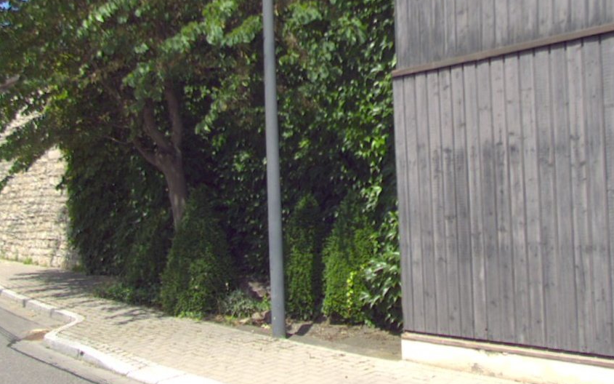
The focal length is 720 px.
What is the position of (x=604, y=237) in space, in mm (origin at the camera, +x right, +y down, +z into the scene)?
(2064, 307, 5039)

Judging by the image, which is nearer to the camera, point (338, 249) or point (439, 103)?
point (439, 103)

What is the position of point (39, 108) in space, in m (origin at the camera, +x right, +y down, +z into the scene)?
(-4.61, -1.39, 12.45)

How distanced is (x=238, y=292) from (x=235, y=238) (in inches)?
70.7

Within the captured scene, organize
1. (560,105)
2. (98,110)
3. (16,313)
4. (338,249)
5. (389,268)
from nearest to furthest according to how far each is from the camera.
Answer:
1. (560,105)
2. (389,268)
3. (338,249)
4. (16,313)
5. (98,110)

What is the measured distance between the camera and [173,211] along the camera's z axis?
10.4 meters

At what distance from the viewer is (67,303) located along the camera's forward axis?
10.2 metres

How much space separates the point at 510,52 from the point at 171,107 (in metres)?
6.64

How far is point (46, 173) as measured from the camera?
15.1 metres

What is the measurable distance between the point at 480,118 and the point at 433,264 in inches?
49.5

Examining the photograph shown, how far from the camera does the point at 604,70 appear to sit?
5060 millimetres

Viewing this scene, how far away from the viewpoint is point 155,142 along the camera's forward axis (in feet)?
36.5

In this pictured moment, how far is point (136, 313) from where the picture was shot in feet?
30.4

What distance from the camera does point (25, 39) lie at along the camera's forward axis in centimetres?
955

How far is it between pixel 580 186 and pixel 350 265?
3.56m

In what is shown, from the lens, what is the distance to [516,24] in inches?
221

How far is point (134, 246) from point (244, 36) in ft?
14.2

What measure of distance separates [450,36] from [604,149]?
1.67 metres

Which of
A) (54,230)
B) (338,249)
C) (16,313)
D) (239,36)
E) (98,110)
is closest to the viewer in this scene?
(239,36)

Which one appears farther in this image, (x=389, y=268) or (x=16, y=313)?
(x=16, y=313)

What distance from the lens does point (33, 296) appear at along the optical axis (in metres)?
11.0

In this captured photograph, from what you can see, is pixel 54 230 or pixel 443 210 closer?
pixel 443 210

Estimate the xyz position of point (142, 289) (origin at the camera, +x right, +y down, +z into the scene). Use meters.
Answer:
(-2.32, 1.35, 10.20)
